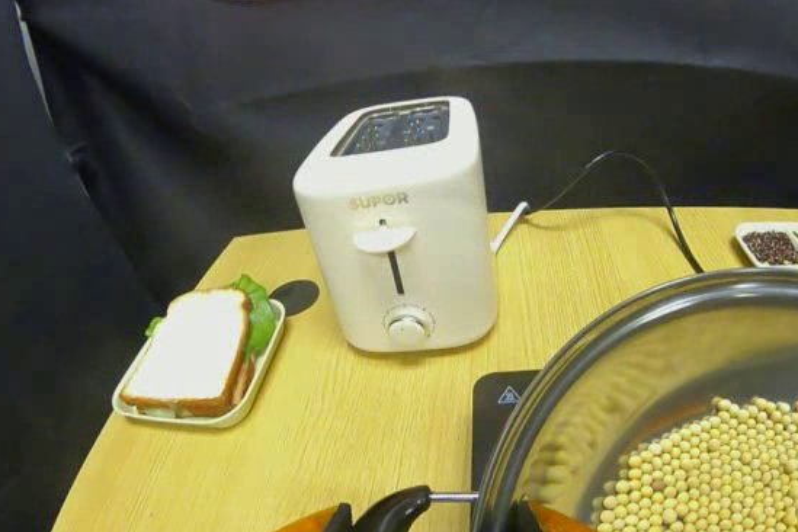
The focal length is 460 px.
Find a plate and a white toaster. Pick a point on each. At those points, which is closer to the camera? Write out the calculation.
Plate: at (253, 387), depth ~ 29.2 cm
White toaster: at (396, 226), depth ~ 25.0 cm
Compare the depths: 25.0 < 29.2
Closer: white toaster
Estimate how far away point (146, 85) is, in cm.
40.5
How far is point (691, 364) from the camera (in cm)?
19.8
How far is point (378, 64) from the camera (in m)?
0.42
